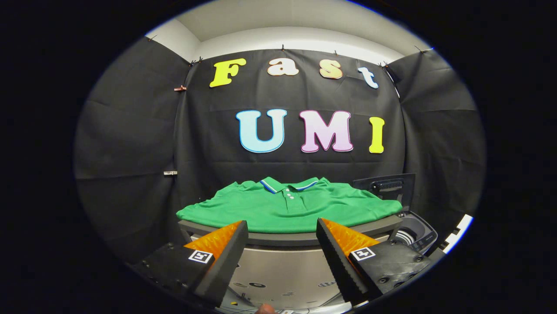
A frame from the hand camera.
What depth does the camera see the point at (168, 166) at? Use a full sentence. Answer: From the viewpoint of this photo, the point at (168, 166) is 76.4cm away.
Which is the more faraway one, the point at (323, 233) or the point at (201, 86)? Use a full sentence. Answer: Between the point at (323, 233) and the point at (201, 86), the more distant from the lens is the point at (201, 86).
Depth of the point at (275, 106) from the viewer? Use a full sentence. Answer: Along the camera's viewing axis, the point at (275, 106) is 87.4cm out.
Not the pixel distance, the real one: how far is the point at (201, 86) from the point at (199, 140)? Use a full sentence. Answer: distance from the point at (201, 86) to the point at (199, 140) is roughly 49.6cm
